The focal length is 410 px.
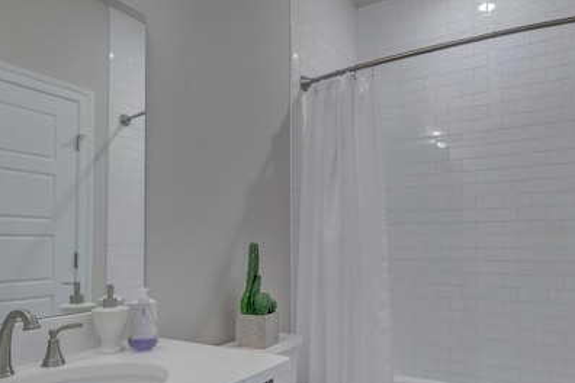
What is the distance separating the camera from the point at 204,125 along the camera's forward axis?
1.65 meters

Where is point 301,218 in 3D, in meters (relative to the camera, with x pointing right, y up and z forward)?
(0.07, -0.14, 1.94)

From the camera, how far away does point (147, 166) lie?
1.41 m

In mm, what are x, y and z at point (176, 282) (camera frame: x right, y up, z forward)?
(-385, -328, 1473)

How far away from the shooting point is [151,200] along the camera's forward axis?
1.42 m

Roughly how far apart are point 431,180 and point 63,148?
77.3 inches

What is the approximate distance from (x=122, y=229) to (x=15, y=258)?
0.95 ft

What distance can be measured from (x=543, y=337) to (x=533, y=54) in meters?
1.58

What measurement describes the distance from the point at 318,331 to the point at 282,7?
1589 millimetres

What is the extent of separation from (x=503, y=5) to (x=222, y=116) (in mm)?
1805

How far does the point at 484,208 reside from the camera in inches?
89.9

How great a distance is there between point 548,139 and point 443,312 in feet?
3.77

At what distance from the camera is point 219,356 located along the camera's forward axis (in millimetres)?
1020

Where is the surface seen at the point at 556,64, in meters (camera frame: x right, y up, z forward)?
(1.49, 0.70, 2.18)

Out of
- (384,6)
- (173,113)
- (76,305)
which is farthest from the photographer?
(384,6)

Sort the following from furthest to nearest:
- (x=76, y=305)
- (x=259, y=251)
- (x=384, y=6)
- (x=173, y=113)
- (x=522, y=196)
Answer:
(x=384, y=6) > (x=522, y=196) > (x=259, y=251) > (x=173, y=113) > (x=76, y=305)

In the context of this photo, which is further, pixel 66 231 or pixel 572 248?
pixel 572 248

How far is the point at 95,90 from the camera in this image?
128cm

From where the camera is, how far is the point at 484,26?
2.41 metres

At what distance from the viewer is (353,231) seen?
5.81 ft

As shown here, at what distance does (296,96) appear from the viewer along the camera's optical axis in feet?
7.13

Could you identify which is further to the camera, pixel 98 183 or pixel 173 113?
pixel 173 113

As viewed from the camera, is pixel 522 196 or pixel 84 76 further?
pixel 522 196
